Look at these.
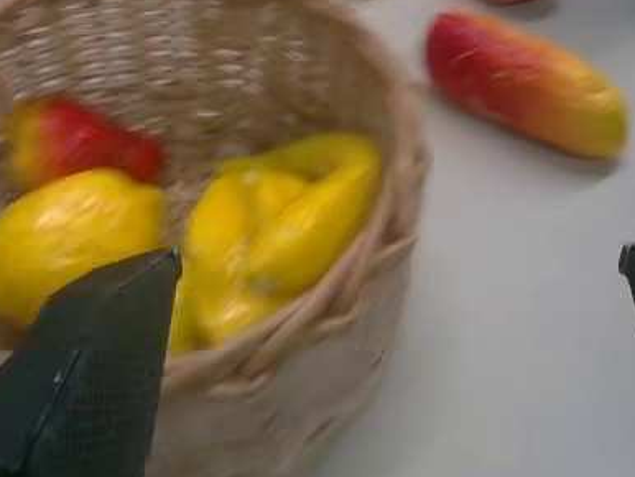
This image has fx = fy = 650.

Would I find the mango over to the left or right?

right

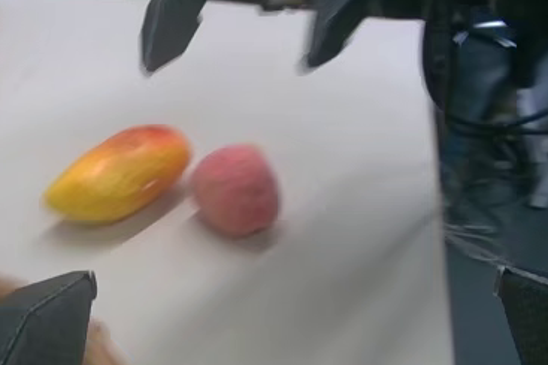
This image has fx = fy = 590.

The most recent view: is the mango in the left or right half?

left

